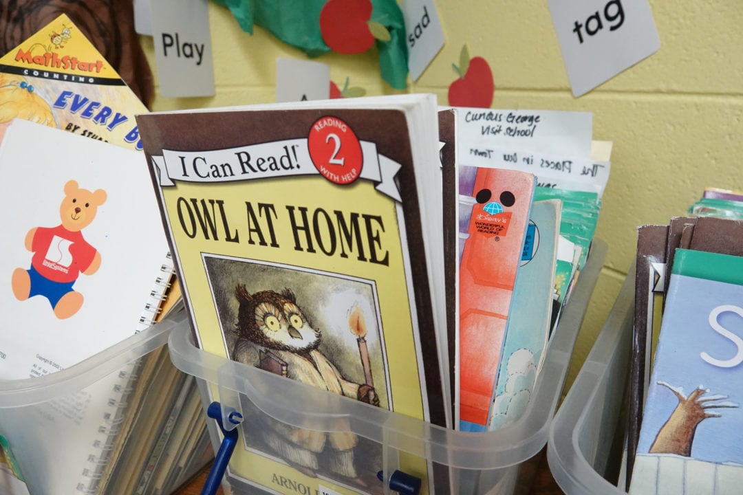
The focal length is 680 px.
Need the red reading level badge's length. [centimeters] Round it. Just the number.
4

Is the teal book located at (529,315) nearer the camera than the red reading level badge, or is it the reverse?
red reading level badge

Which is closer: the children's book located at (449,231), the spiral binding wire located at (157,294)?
children's book

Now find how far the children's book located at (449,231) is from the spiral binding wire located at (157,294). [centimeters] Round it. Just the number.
24

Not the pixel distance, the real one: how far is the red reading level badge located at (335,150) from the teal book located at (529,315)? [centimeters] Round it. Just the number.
16

